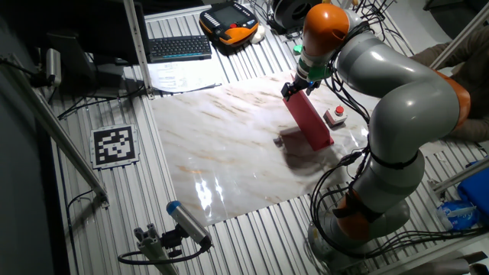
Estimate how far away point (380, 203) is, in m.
0.89
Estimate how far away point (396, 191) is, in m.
0.86
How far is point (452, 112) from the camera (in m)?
0.71
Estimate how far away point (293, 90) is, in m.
1.27
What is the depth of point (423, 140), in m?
0.73
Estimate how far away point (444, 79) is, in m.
0.75
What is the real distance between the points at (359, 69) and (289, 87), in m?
0.41
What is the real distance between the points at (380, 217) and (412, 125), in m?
0.32
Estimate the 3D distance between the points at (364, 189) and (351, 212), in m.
0.08
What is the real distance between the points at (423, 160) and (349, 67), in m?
0.28
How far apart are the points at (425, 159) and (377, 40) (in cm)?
31.4
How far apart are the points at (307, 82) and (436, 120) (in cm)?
54.9
